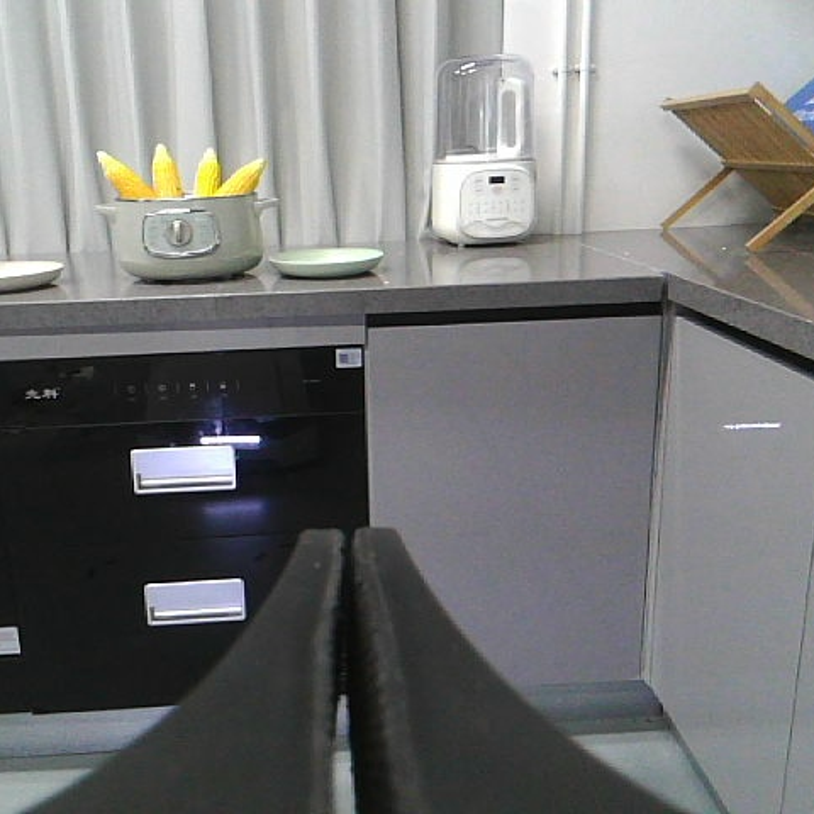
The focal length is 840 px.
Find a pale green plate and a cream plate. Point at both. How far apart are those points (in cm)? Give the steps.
Pale green plate: at (326, 262), depth ≈ 136.4 cm
Cream plate: at (0, 277), depth ≈ 132.7 cm
Offset in the image plane ≈ 51.3 cm
Depth offset = 136.4 - 132.7 = 3.7 cm
Total distance = √(offset in the image plane² + depth offset²) = √(51.3² + 3.7²) = 51.4 cm
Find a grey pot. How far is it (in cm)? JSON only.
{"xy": [183, 238], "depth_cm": 132.1}
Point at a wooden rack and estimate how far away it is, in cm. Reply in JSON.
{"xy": [775, 153], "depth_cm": 153.1}
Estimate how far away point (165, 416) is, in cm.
132.0
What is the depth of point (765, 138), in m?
1.50
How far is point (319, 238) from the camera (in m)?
1.87
